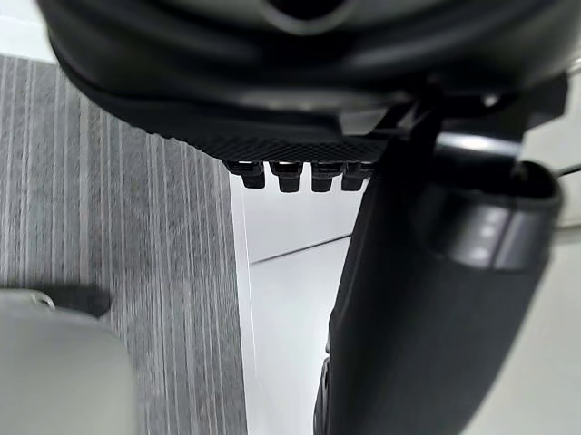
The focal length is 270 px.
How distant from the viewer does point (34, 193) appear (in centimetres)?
46.8

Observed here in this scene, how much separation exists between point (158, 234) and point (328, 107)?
0.598 m

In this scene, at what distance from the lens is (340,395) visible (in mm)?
63

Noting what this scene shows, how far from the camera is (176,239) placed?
58.2 centimetres

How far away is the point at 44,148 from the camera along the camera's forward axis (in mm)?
485

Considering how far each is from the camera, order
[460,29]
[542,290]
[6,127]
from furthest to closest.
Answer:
1. [6,127]
2. [542,290]
3. [460,29]

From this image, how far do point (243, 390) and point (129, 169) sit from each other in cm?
54.0

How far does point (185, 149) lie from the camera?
62.7 cm

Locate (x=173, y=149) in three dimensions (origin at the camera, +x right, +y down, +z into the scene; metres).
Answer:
(-0.290, -0.184, 0.611)

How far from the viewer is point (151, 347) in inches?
21.04

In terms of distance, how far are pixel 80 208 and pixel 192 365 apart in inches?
14.84

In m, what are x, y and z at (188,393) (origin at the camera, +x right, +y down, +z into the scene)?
(-0.236, 0.336, 0.559)

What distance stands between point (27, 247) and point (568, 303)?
26.55 inches

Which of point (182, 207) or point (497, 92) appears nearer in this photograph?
point (497, 92)

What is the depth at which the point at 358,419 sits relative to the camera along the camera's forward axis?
63mm

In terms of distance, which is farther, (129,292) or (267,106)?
(129,292)

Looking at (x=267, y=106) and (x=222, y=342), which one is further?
(x=222, y=342)

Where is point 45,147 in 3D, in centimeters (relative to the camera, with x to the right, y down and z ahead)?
(-46.5, -15.1, 48.6)

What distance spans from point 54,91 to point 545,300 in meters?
0.757

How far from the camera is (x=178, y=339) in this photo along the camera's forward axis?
0.562 meters

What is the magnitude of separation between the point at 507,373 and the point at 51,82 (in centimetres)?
77.6

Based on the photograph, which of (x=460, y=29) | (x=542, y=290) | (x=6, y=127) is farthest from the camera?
(x=6, y=127)

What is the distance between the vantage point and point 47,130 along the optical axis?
19.31 inches
